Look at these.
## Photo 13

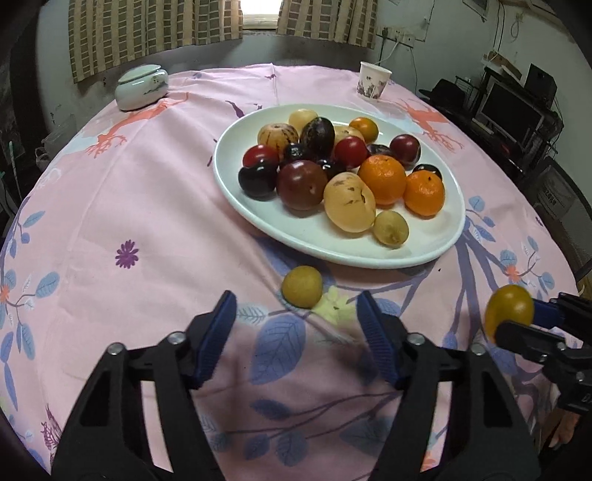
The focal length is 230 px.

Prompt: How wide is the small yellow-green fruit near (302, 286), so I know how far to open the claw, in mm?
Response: 25

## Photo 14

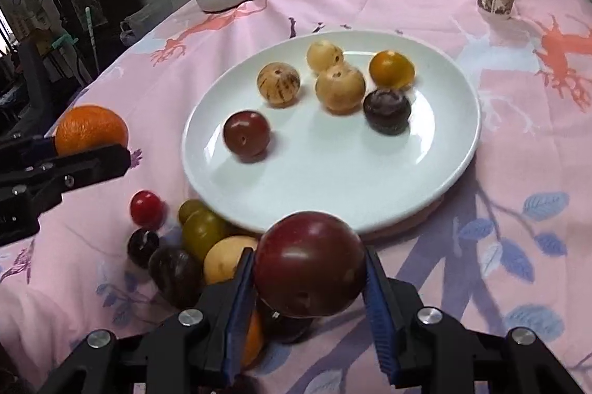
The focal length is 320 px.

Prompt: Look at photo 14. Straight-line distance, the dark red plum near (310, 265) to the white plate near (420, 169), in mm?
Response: 154

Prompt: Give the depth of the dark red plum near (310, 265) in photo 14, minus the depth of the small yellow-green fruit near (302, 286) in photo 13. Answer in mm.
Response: -26

